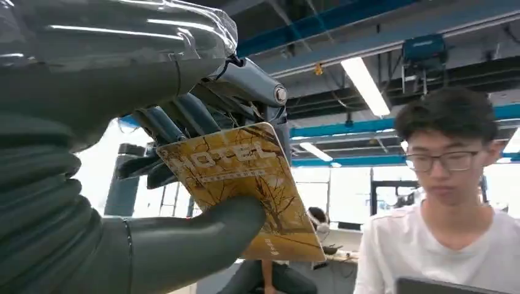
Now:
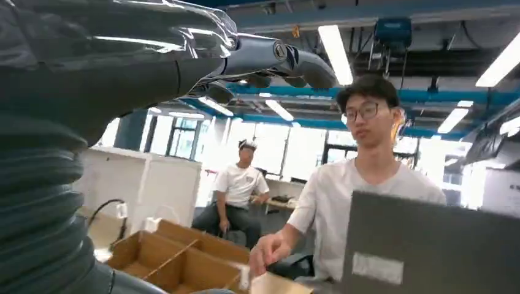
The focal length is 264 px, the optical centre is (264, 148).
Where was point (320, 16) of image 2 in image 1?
[341, 50]
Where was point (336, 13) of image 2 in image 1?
[358, 44]
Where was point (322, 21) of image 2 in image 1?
[345, 54]
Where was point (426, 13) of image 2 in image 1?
[459, 25]
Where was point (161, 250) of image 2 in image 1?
out of view
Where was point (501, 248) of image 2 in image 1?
out of view
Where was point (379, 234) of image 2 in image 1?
out of view
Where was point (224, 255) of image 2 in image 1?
out of view
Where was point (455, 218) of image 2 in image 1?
out of view
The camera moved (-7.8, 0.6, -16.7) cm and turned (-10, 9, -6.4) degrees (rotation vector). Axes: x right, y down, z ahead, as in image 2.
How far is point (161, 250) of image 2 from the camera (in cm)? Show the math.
Match in image 1: out of view, so can't triangulate
Estimated depth ≈ 41.3 cm
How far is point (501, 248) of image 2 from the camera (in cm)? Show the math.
Match in image 1: out of view, so can't triangulate
Estimated depth ≈ 32.4 cm
